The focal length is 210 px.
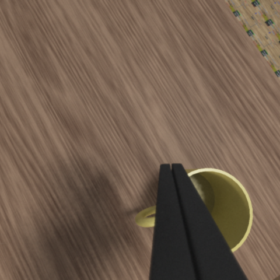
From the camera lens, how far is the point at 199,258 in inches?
2.03

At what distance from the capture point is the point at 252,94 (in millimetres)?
343

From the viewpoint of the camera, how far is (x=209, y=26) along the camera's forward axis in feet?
1.19

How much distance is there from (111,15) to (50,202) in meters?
0.33

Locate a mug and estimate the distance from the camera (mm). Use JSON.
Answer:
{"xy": [219, 203], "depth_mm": 294}

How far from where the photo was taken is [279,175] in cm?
32.1

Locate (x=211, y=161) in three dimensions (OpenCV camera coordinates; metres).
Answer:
(0.116, 0.035, 0.328)

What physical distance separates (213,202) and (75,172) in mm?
221

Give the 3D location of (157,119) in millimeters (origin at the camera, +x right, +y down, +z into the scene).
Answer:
(30, -33, 340)

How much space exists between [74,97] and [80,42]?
0.330 feet

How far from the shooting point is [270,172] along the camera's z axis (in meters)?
0.32

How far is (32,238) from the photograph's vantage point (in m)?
0.32

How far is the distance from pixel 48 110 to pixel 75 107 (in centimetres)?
4.3

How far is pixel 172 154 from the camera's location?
331 mm

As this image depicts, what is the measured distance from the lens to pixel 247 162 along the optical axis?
326 mm
